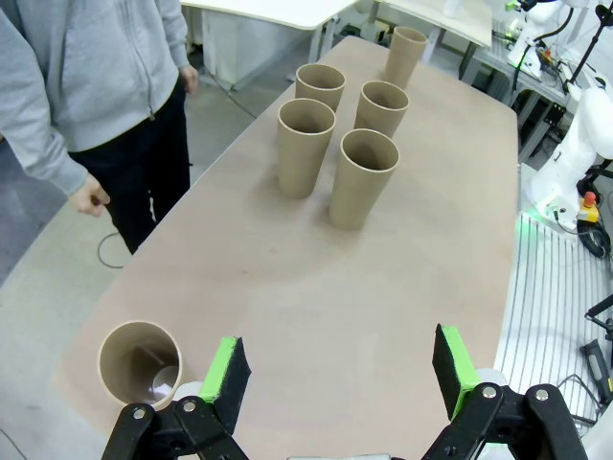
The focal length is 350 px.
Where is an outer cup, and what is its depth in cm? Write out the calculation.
Position in the image: (369, 157)
Opposite edges: (335, 175), (386, 184)
Size in pixels = √((386 − 335)² + (184 − 175)²) = 52 px
True size ≈ 7.5 cm
Distance = focal length × true size / size in pixels = 350 × 7.5 / 52 = 50.5 cm
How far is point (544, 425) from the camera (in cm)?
6.6
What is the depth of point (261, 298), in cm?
50.4
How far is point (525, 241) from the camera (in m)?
0.83
